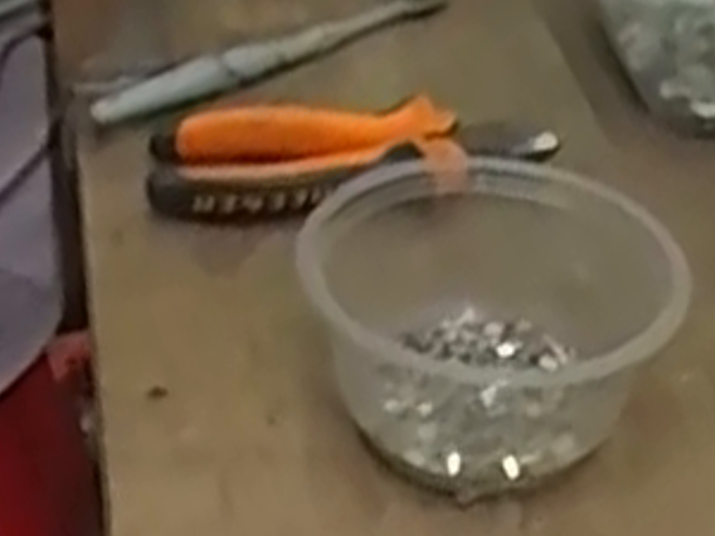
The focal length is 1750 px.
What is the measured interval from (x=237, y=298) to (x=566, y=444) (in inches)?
5.10

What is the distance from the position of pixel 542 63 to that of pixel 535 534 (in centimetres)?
25.6

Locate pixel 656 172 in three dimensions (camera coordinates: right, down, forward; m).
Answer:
(0.117, -0.037, 0.690)

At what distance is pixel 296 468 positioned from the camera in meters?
0.550

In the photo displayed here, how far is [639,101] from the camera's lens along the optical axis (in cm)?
71.0

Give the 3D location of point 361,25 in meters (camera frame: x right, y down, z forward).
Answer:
(0.002, -0.105, 0.751)

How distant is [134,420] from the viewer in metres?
0.557

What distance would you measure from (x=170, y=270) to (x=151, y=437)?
85 mm

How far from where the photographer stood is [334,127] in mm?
662

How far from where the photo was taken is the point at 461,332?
0.579 meters

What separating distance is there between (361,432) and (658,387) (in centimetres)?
9.9

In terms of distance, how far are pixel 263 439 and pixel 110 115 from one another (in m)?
0.190

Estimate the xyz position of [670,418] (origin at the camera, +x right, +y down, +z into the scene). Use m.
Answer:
(0.098, 0.047, 0.560)

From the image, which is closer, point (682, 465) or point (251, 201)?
point (682, 465)

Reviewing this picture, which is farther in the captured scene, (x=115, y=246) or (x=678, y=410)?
(x=115, y=246)

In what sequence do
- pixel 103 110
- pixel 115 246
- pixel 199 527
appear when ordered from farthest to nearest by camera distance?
pixel 103 110 > pixel 115 246 > pixel 199 527

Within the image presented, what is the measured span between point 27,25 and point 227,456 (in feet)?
1.580

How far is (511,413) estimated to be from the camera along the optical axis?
0.540 metres

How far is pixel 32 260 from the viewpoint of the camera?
0.947 metres

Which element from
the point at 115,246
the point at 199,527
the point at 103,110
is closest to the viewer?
the point at 199,527

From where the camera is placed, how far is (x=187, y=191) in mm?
633

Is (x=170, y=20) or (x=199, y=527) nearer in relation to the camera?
(x=199, y=527)

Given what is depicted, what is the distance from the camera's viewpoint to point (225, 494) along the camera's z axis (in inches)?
21.42
